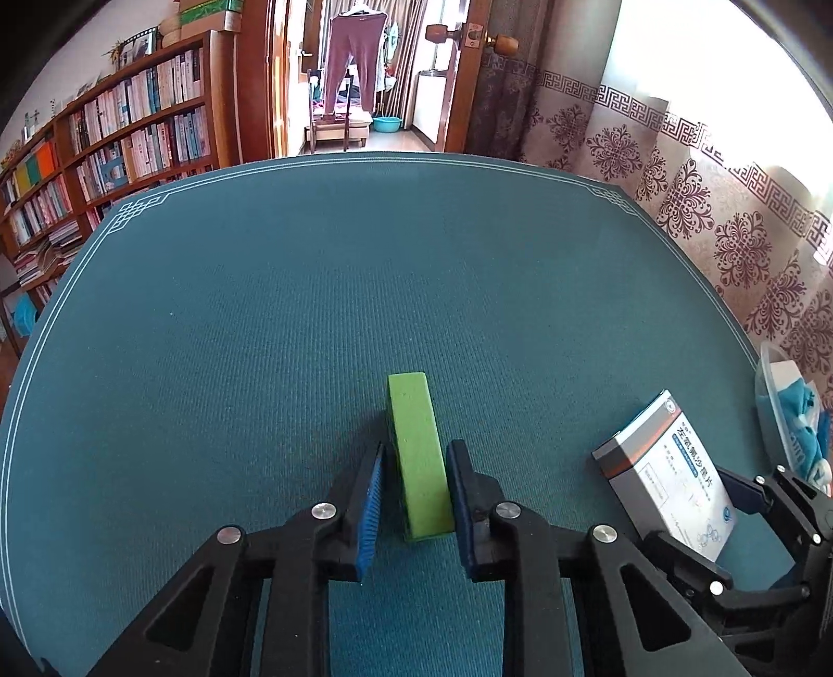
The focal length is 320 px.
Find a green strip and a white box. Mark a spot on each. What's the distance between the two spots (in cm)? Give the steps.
Green strip: pixel (426, 497), depth ≈ 9.6 cm
White box: pixel (657, 466), depth ≈ 11.7 cm
Offset across the image ≈ 11.2 cm
Depth offset = 11.7 - 9.6 = 2.1 cm
Total distance = √(offset across the image² + depth offset²) = √(11.2² + 2.1²) = 11.4 cm
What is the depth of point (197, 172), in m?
0.82
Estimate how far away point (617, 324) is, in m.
0.20
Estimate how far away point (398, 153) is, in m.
0.32
